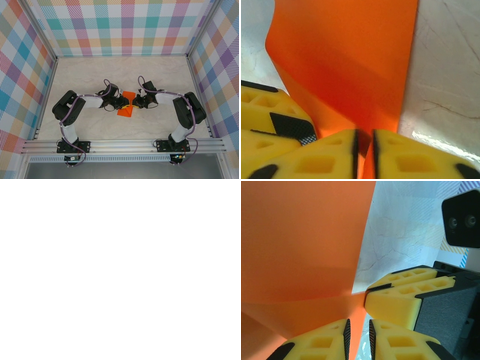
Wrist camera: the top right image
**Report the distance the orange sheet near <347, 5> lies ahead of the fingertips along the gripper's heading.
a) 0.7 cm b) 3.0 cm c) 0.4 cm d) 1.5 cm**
b) 3.0 cm

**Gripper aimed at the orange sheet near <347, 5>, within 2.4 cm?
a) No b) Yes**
a) No

